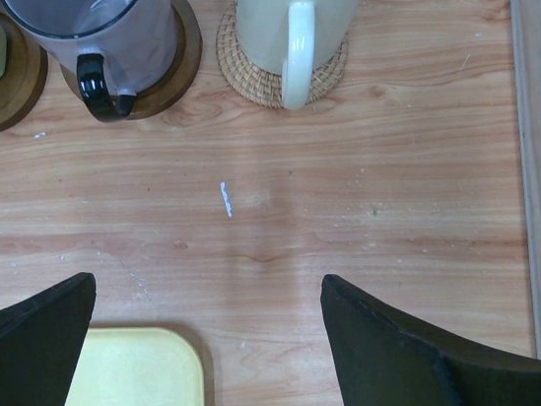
Quick check: fingertips to the brown coaster located at (259, 86), along the approach axis, how far? Reply in plain English. -> For the fingertips to be even with the brown coaster located at (259, 86), the arm must advance 18.2 cm.
For the brown coaster located at (259, 86), what's the left/right correction for the gripper? Reply in plain English. -> For the fingers to line up with the brown coaster located at (259, 86), the hand should shift 3.3 cm to the right.
